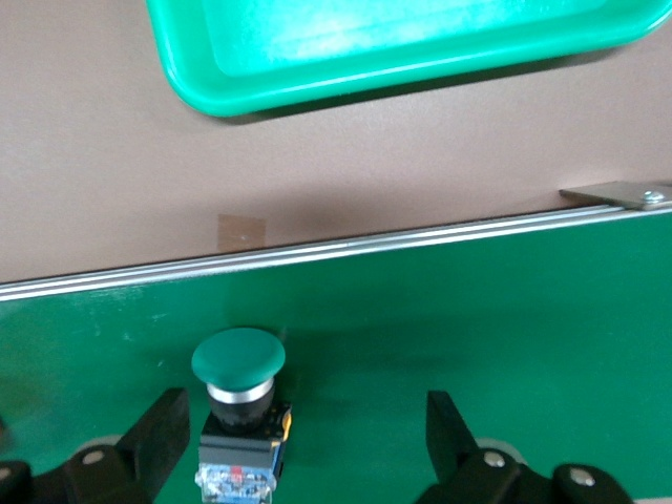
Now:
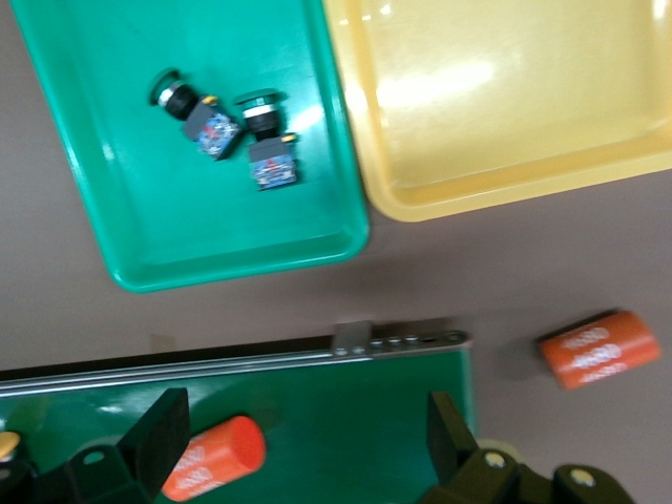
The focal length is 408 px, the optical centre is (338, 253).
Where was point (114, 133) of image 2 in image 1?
out of view
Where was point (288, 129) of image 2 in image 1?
out of view
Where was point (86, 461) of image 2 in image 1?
on the gripper
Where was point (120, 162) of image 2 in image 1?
out of view
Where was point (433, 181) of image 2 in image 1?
out of view
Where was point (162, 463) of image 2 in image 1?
on the gripper
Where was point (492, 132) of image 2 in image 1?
out of view
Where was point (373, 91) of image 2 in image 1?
out of view
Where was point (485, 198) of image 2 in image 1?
out of view
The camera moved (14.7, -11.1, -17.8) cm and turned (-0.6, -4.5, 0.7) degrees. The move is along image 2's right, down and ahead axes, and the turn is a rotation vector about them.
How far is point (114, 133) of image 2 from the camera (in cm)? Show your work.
Same point in image 1: out of view, so can't triangulate
Estimated depth ~ 37.4 cm
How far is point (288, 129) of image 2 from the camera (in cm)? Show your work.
Same point in image 1: out of view, so can't triangulate
Estimated depth ~ 35.5 cm
